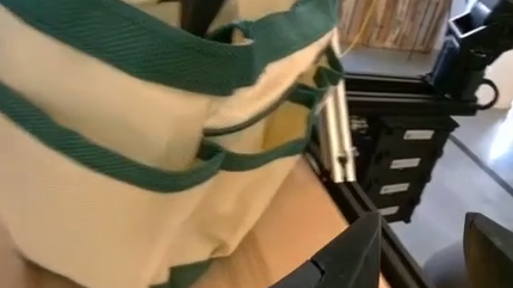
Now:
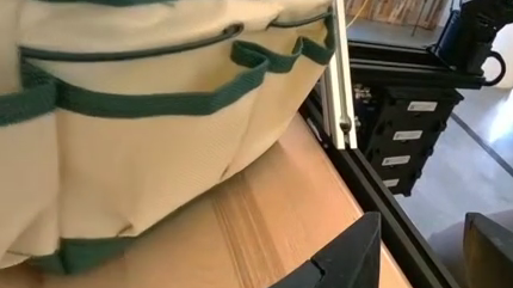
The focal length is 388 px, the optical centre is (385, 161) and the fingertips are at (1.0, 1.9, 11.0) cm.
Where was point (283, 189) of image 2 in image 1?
[282, 226]
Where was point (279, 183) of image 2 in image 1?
[279, 220]
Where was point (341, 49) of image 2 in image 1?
[338, 84]
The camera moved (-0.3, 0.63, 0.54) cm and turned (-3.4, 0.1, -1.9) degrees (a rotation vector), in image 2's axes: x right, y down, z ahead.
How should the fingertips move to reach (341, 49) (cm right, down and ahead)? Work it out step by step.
Match in image 1: (338, 84)
Lens distortion: small
Without the rotation = (338, 84) rotated by (3.4, -0.1, 1.9) degrees = (340, 58)
Parallax in y = 58 - 49 = 9 px, too small to triangulate
Estimated depth ≈ 31.1 cm
Right of the camera = (x - centre x) · depth / focal length = (341 - 385) · 31.1 / 388 = -3.5 cm
Down from the camera = (y - centre y) · depth / focal length = (49 - 161) · 31.1 / 388 = -9.0 cm
From the fingertips = (right, down, depth) - fingertips = (-3.5, -9.0, 31.1) - (1.0, 1.9, 11.0) = (-4.5, -10.9, 20.1) cm
Would closing now pinch that exact spot? no
